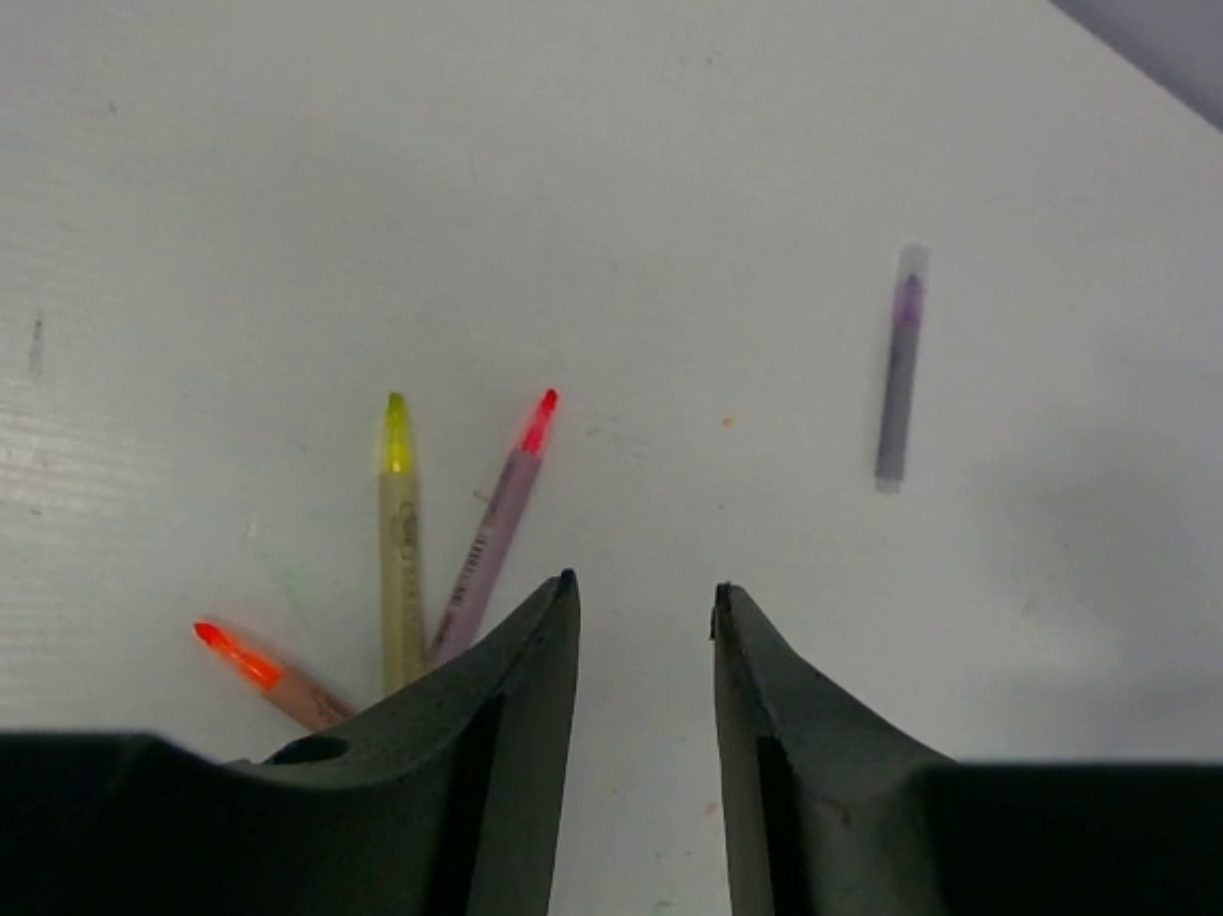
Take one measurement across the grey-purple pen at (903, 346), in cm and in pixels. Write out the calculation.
Actual size ≈ 12.3 cm
Edges: (887, 490), (915, 246)
Size in pixels = √((915 - 887)² + (490 - 246)²) = 246 px
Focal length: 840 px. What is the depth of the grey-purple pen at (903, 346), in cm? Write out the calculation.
Distance = focal length · actual size / size in pixels = 840 · 12.3 / 246 = 42.0 cm
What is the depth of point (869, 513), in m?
0.379
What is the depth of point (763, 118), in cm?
36.1
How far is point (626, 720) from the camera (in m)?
0.304
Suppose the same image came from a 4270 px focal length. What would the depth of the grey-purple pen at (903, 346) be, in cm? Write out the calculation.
Distance = focal length · actual size / size in pixels = 4270 · 12.3 / 246 = 213.5 cm
